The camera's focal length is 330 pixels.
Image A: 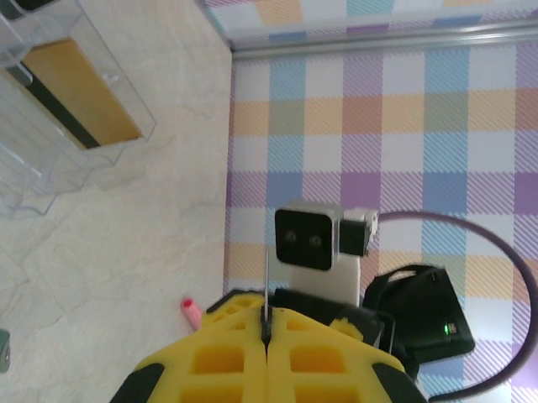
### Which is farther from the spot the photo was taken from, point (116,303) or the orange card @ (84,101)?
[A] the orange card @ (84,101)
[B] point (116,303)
B

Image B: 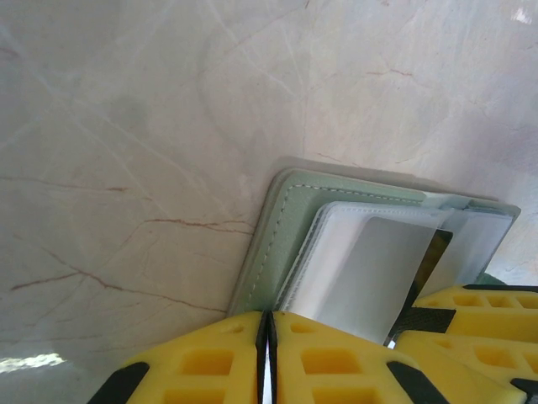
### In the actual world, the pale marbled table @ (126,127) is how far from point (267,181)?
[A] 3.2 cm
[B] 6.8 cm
A

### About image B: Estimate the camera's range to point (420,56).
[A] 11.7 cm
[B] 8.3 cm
B

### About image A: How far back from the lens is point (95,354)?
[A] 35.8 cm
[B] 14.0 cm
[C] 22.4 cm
A

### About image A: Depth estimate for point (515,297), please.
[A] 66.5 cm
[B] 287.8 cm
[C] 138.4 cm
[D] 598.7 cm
A

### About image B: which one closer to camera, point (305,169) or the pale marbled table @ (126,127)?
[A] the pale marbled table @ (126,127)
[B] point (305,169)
A

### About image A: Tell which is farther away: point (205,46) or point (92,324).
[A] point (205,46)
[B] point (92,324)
A

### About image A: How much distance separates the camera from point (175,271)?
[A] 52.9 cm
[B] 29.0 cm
A

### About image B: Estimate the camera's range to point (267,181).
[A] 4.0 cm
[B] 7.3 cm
B

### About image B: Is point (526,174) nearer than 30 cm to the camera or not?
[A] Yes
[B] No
A

